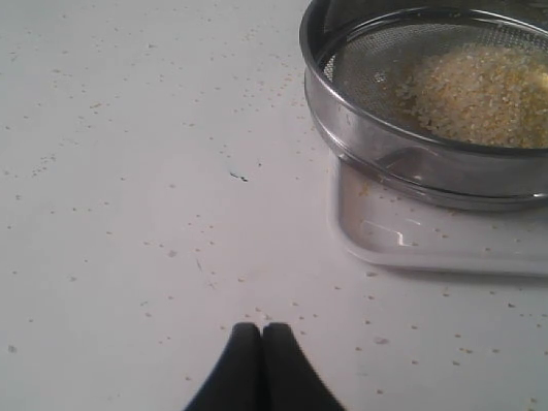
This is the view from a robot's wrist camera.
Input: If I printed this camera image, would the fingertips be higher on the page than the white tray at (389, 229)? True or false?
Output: false
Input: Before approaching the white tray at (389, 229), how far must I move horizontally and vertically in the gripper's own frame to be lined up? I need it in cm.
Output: 7.4 cm right and 2.9 cm down
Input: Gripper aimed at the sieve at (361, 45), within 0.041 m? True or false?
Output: false
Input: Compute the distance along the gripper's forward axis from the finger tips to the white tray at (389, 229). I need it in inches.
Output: 6.4 in
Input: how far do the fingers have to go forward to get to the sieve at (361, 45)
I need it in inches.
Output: 11.5 in
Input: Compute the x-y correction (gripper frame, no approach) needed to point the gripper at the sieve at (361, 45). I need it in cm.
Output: 7.7 cm right and 6.3 cm up
